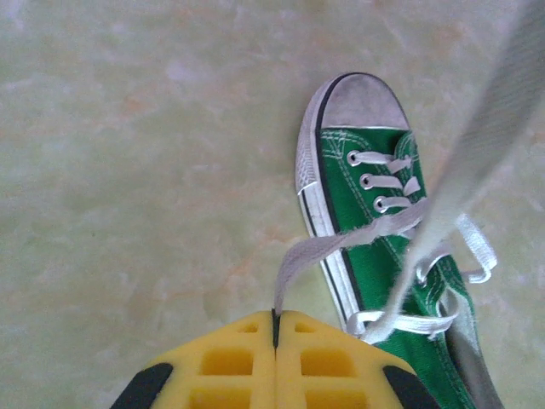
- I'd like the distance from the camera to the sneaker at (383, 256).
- 196 millimetres
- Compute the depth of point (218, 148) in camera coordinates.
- 220 millimetres
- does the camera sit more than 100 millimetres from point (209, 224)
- yep
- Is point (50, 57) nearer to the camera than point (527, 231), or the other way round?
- point (50, 57)
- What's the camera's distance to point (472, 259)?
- 272 millimetres
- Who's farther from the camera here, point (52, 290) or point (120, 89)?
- point (120, 89)
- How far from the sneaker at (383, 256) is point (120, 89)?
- 191 millimetres
